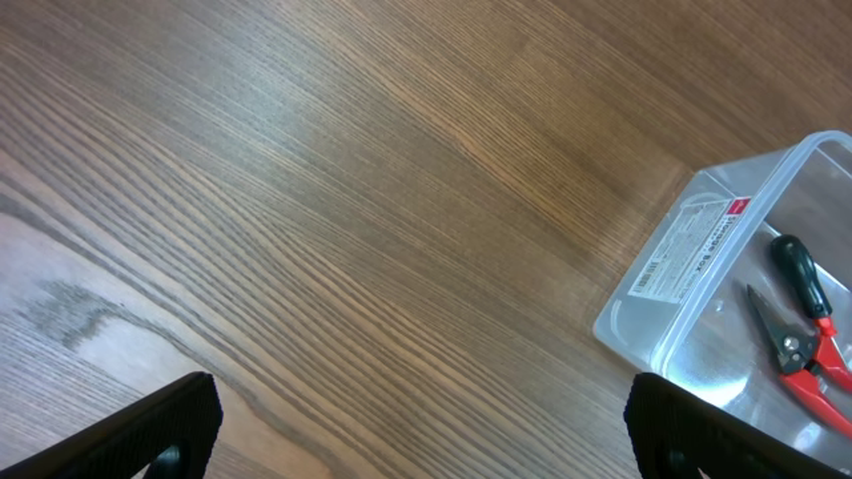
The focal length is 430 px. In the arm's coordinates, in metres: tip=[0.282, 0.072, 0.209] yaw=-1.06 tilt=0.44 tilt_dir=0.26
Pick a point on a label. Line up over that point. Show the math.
Label: pixel (702, 226)
Going straight down, the gripper lands at: (387, 277)
Offset right in the picture ≈ 0.200 m
Offset up in the picture ≈ 0.040 m
Picture right, in the arm's axes = (cos(yaw), sin(yaw)) = (cos(-1.06), sin(-1.06)) = (0.489, -0.872)
Picture up, in the arm's axes = (-sin(yaw), cos(yaw)) = (0.872, 0.489)
Move = offset right × picture right + offset up × picture up = 0.200 × (0.489, -0.872) + 0.040 × (0.872, 0.489) = (0.133, -0.155) m
Target = tip + move = (0.282, 0.072) + (0.133, -0.155) = (0.415, -0.083) m
Distance to move = √(0.133² + (-0.155)²) = 0.204 m
Already lined up (within 0.02 m)? 0.204 ≥ 0.02, so no
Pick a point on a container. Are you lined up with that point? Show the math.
Container: pixel (675, 321)
Going straight down, the gripper lands at: (387, 277)
Offset right in the picture ≈ 0.156 m
Offset up in the picture ≈ -0.013 m
Picture right, in the arm's axes = (cos(yaw), sin(yaw)) = (cos(-1.06), sin(-1.06)) = (0.489, -0.872)
Picture up, in the arm's axes = (-sin(yaw), cos(yaw)) = (0.872, 0.489)
Move = offset right × picture right + offset up × picture up = 0.156 × (0.489, -0.872) + (-0.013) × (0.872, 0.489) = (0.065, -0.142) m
Target = tip + move = (0.282, 0.072) + (0.065, -0.142) = (0.347, -0.070) m
Distance to move = √(0.065² + (-0.142)²) = 0.156 m
Lined up (within 0.02 m)? 0.156 ≥ 0.02, so no
